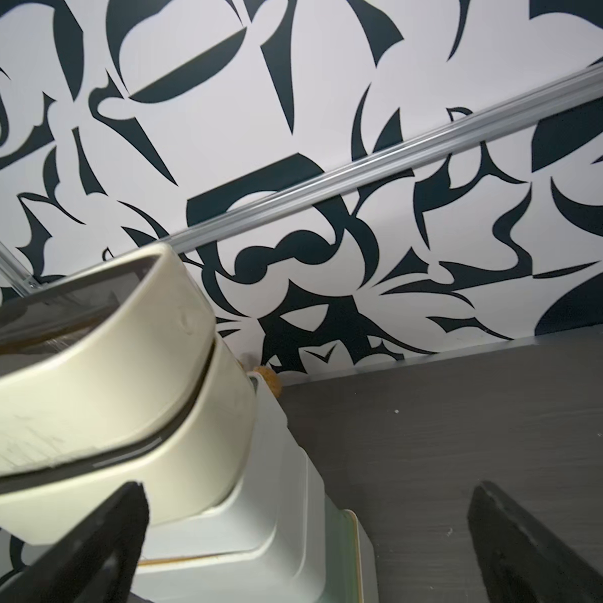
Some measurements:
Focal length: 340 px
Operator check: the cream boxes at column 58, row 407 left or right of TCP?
Left, I think.
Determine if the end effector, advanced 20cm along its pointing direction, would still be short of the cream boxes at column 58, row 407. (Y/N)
N
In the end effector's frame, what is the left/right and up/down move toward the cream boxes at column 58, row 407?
It's 13.2cm to the left and 3.4cm down in the gripper's frame.
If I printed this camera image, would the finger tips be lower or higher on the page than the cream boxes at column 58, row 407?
The finger tips are lower in the camera image.
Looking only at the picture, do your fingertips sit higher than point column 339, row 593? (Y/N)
Y.
